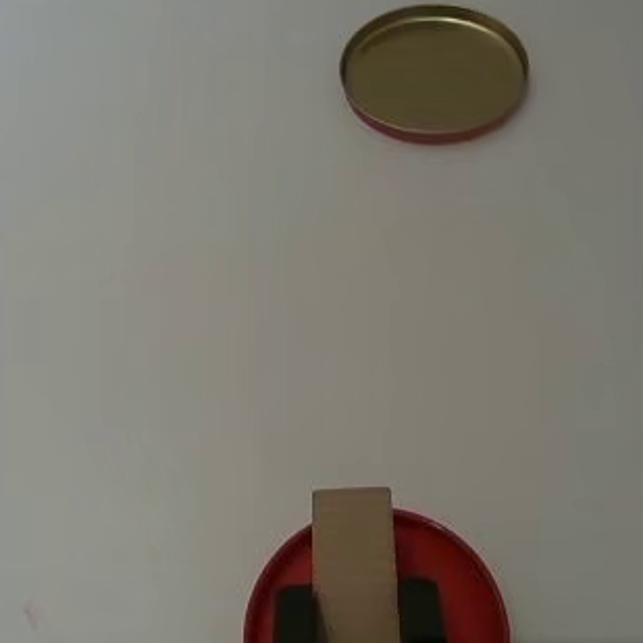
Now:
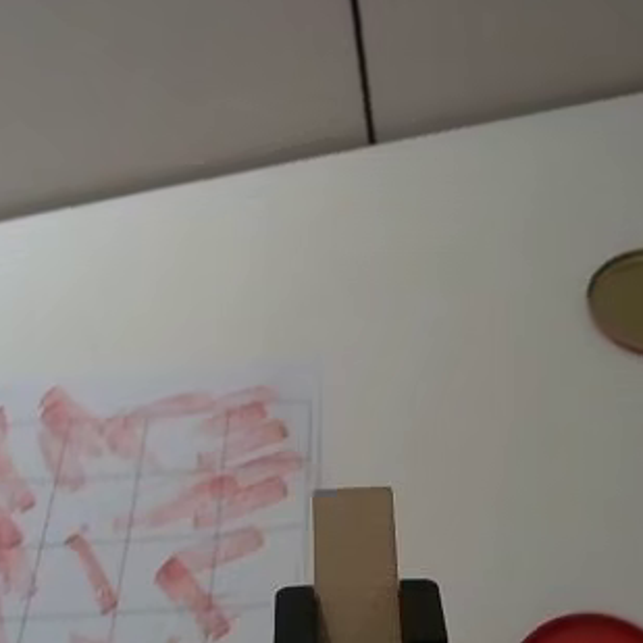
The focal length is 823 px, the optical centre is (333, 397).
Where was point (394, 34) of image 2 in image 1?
out of view
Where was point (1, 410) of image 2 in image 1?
out of view
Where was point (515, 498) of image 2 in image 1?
[246, 345]
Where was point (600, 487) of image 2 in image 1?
[359, 320]
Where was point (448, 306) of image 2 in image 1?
[159, 100]
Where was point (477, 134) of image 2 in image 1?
out of view
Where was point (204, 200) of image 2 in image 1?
out of view
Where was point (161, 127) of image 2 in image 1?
out of view
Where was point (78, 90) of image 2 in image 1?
out of view
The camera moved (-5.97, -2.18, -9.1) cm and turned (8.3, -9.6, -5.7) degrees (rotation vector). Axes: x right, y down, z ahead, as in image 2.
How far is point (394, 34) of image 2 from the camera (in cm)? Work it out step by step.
Same point in image 1: out of view, so can't triangulate
Depth ≈ 44.2 cm
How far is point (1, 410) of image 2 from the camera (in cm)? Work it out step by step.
Same point in image 1: out of view, so can't triangulate
Depth ≈ 40.4 cm
